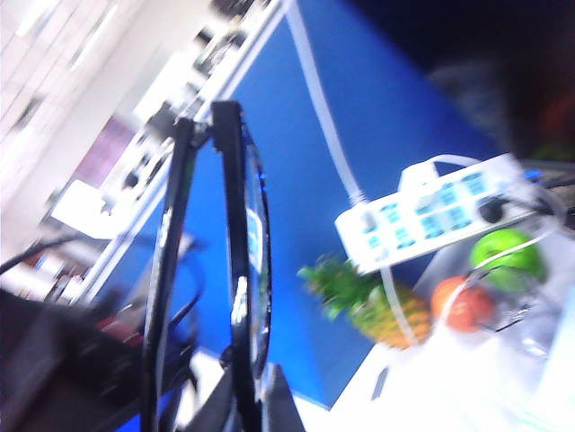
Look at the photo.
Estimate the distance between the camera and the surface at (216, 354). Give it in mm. 633 millimeters
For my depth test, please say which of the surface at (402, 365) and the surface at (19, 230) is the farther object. the surface at (19, 230)
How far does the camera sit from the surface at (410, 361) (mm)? 646 millimeters
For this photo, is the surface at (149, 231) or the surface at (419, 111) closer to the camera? the surface at (149, 231)
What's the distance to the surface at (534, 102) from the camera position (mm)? 317 millimeters
